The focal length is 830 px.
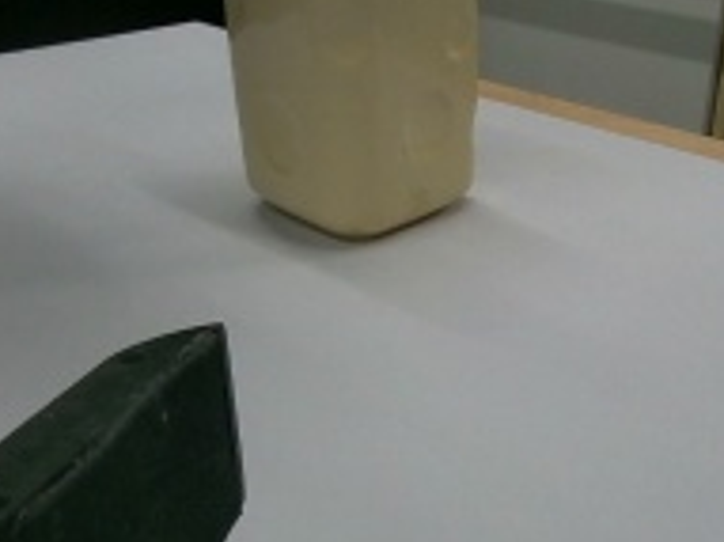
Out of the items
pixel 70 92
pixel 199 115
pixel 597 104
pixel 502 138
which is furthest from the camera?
pixel 597 104

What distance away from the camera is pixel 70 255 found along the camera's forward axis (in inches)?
13.75

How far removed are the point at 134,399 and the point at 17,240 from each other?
0.31 meters

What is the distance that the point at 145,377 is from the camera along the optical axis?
0.08 m

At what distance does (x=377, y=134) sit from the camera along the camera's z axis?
0.33 m

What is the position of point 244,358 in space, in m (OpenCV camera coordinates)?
(-0.036, 0.028, 0.278)

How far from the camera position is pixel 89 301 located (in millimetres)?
315

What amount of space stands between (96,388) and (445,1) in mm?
272

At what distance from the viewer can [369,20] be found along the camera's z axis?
0.995ft

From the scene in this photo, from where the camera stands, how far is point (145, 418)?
0.256 feet

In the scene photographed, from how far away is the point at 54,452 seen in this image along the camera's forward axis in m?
0.07

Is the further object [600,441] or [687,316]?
[687,316]

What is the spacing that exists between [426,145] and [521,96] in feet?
0.93

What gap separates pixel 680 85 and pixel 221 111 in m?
1.20

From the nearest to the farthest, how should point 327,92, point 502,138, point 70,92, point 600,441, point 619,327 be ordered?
point 600,441
point 619,327
point 327,92
point 502,138
point 70,92

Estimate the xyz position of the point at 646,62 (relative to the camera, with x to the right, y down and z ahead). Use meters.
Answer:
(0.535, -0.396, 1.500)

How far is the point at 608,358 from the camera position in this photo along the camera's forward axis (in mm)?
264

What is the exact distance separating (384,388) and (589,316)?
82 millimetres

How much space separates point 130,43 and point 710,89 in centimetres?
112.0

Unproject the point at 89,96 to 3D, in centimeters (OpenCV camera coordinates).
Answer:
(-15.9, -10.4, 54.5)

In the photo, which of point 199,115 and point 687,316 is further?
point 199,115

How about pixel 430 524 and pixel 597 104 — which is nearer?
pixel 430 524

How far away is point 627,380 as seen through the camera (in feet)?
0.82
